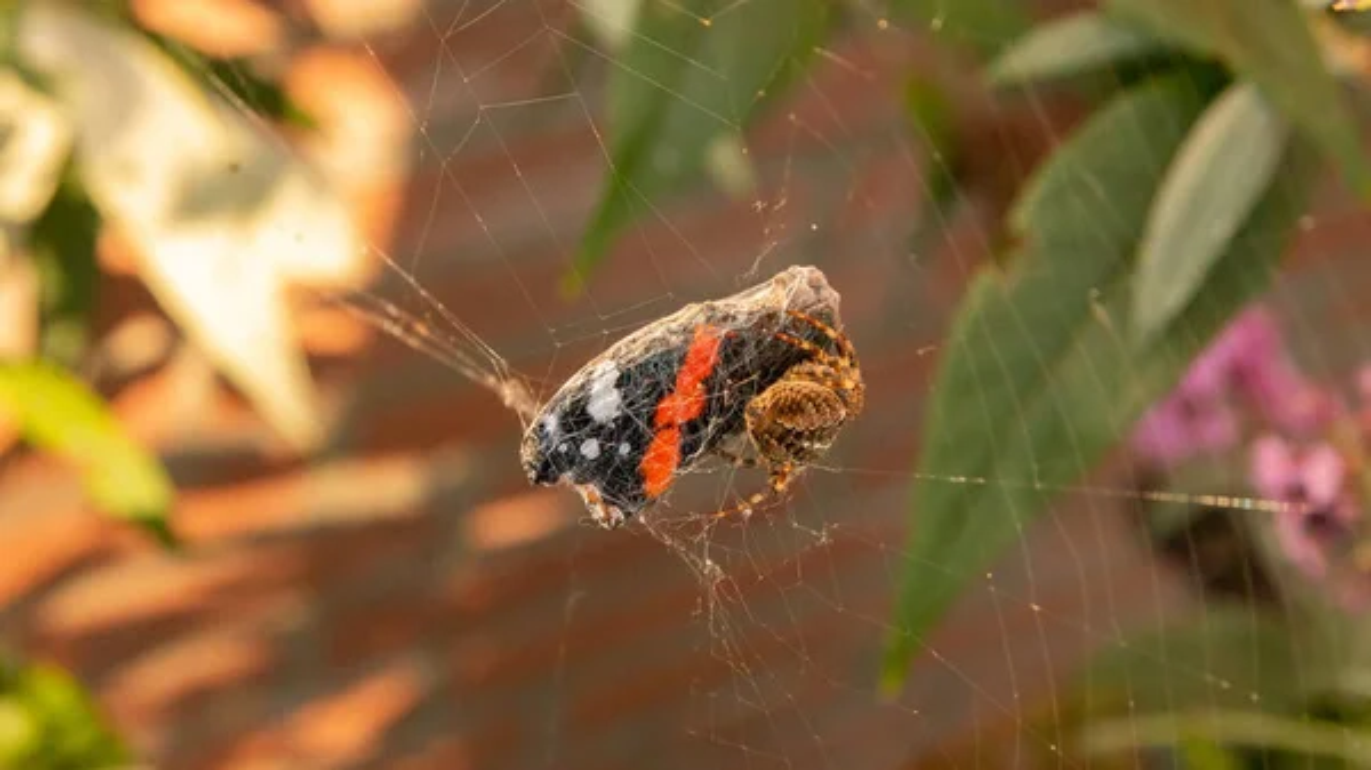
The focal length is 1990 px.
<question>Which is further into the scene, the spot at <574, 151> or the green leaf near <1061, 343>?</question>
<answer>spot at <574, 151></answer>
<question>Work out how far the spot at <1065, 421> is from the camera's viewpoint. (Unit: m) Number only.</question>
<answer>0.239</answer>
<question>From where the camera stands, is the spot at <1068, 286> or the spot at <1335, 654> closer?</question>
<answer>spot at <1068, 286></answer>
